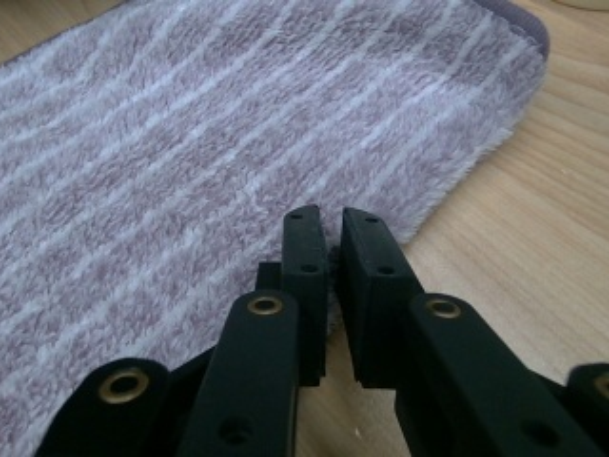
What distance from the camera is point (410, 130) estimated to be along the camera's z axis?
12.6cm

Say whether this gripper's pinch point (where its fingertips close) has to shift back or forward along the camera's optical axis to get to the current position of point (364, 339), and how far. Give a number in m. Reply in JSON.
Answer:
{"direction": "back", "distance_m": 0.037}

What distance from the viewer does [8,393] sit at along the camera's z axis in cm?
8.8

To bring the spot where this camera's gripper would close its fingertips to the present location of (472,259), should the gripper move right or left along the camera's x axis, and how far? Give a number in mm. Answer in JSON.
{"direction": "right", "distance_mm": 41}

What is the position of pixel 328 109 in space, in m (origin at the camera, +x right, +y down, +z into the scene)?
(0.008, -0.038, 0.134)

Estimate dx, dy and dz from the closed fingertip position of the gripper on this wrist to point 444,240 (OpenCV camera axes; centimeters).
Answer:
(3.4, -0.3, 0.9)

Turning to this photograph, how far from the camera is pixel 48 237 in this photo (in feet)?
0.354

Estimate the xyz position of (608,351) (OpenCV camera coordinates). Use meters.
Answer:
(0.077, 0.031, 0.106)

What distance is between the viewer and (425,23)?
5.58 inches

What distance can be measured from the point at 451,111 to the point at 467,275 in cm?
5.2

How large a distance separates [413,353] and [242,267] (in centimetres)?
4.7

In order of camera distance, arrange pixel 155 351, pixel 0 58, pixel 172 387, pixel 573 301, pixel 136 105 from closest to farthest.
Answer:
pixel 172 387 → pixel 155 351 → pixel 573 301 → pixel 136 105 → pixel 0 58

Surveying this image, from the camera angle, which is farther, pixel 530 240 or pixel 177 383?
pixel 530 240

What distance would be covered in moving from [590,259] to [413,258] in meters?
0.051

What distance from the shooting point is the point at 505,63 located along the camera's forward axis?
0.439 ft

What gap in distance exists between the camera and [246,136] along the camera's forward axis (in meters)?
0.128

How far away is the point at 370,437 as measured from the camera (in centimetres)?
9.8

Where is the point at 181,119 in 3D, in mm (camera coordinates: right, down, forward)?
(-41, -36, 137)

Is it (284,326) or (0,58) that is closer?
(284,326)

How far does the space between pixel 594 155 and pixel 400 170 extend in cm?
7.2

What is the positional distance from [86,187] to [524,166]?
13.6cm

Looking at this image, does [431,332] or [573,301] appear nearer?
[431,332]

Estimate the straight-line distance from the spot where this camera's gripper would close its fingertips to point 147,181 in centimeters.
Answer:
5.5

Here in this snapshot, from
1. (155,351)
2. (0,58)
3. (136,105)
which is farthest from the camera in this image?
(0,58)

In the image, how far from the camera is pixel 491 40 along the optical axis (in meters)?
0.134

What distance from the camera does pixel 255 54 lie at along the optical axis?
160 mm

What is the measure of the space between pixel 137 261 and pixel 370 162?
0.222 feet
